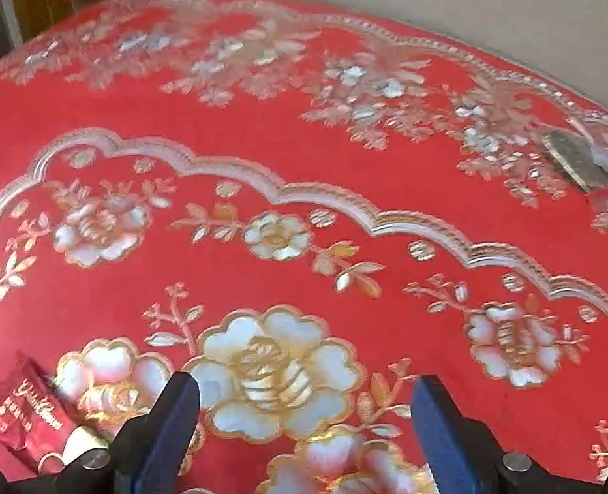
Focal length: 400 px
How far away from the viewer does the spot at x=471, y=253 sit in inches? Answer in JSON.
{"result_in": 7.4}
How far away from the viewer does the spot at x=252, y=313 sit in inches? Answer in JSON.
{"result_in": 6.1}
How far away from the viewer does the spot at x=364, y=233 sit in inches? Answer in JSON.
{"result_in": 7.4}
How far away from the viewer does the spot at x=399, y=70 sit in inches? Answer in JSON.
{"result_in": 12.0}
